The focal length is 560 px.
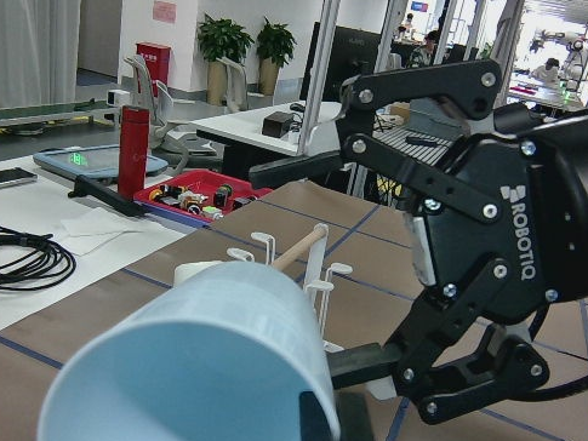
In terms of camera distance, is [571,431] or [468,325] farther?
[571,431]

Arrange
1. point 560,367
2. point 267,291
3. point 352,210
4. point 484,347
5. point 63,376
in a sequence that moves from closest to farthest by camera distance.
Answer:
point 63,376, point 267,291, point 484,347, point 560,367, point 352,210

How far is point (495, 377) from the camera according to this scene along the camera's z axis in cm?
23.4

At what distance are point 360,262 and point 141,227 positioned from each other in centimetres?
49.1

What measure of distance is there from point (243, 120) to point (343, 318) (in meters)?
1.65

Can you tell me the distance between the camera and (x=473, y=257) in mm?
223

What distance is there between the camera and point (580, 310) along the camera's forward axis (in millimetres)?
1046

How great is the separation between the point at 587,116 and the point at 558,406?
64.2 centimetres

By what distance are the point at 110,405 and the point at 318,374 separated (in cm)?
6.9

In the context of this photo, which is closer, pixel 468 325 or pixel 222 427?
pixel 222 427

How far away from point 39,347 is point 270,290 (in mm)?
584

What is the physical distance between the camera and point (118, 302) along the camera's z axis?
31.34 inches

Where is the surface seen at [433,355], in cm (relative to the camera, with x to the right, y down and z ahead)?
(5.7, 5.5, 22.9)

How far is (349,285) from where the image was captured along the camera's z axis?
97.5cm

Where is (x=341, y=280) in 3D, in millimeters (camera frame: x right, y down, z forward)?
(83, 105, 984)

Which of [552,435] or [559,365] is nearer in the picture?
[552,435]

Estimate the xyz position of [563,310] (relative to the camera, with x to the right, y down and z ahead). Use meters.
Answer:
(0.498, 0.167, 1.033)

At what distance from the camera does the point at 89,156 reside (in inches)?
58.71

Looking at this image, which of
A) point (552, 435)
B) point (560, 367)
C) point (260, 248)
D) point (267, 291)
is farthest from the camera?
point (260, 248)

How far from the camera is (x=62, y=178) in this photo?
1405 millimetres

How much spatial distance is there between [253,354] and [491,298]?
9.6 centimetres

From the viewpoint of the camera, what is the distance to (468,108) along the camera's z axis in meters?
0.22

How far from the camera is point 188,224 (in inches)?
49.03
